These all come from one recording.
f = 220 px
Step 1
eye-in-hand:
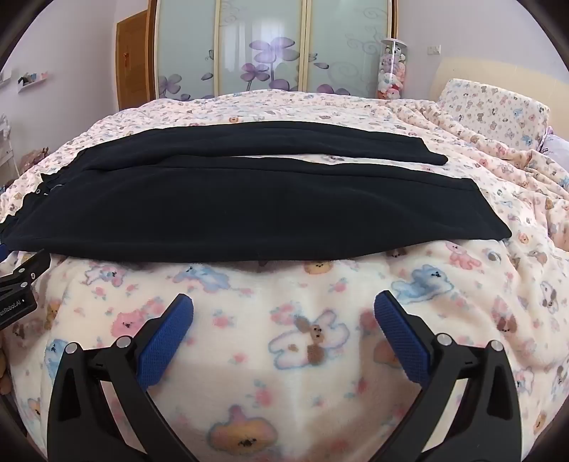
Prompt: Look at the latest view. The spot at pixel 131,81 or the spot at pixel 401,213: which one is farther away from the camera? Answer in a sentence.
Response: Given the spot at pixel 131,81 and the spot at pixel 401,213, the farther one from the lens is the spot at pixel 131,81.

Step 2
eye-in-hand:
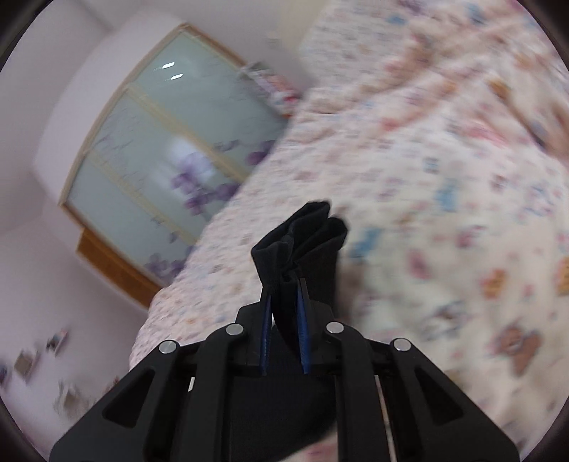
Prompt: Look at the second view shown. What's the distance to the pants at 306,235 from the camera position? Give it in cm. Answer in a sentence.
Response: The estimated depth of the pants at 306,235 from the camera is 15.2 cm.

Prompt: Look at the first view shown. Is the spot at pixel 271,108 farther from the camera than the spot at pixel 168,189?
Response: Yes.

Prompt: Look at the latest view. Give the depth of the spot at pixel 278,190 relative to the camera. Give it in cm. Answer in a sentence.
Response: The depth at the spot at pixel 278,190 is 66.9 cm.

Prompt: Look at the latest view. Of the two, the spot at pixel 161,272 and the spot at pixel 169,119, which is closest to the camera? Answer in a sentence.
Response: Looking at the spot at pixel 161,272 and the spot at pixel 169,119, the camera sits closer to the spot at pixel 169,119.

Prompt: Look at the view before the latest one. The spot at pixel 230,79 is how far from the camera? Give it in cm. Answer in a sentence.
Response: The spot at pixel 230,79 is at a depth of 172.5 cm.

